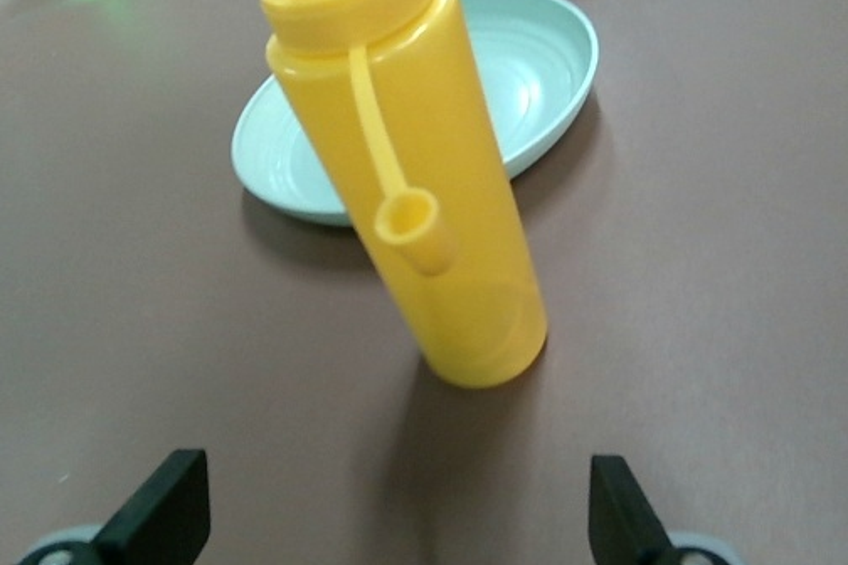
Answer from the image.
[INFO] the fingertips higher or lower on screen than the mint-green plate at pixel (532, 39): lower
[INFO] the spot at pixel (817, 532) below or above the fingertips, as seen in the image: below
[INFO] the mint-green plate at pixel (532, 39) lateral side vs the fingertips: right
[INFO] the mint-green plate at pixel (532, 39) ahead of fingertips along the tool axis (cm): 22.6
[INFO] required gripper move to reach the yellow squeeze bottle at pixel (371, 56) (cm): left by 0.5, up by 9.9 and back by 1.8
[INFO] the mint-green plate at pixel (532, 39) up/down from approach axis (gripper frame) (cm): up by 14.4
